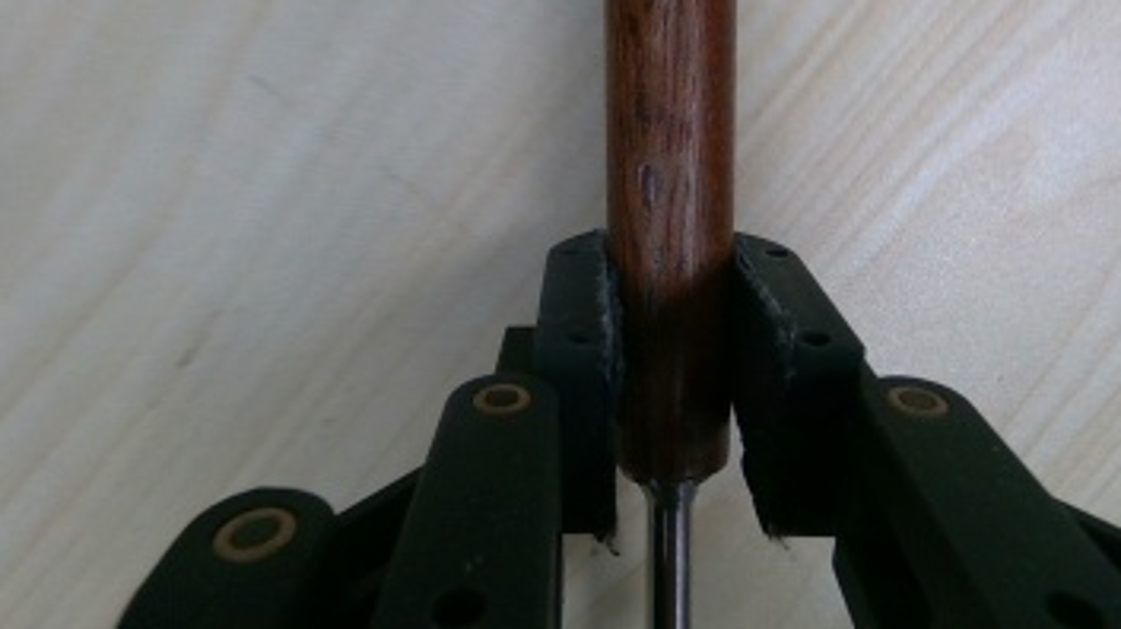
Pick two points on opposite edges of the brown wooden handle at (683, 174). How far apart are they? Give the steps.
True size ≈ 1.5 cm
Opposite edges: (608, 174), (731, 174)
Apparent size = 731 − 608 = 123 px
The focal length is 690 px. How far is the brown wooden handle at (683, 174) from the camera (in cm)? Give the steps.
Distance from the camera = focal length × true size ÷ apparent size = 690 × 1.5 ÷ 123 = 8.4 cm
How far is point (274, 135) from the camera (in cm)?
11.2
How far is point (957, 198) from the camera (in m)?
0.112
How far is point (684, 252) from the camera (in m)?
0.084
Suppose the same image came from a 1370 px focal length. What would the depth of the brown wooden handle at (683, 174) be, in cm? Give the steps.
Distance from the camera = focal length × true size ÷ apparent size = 1370 × 1.5 ÷ 123 = 16.7 cm
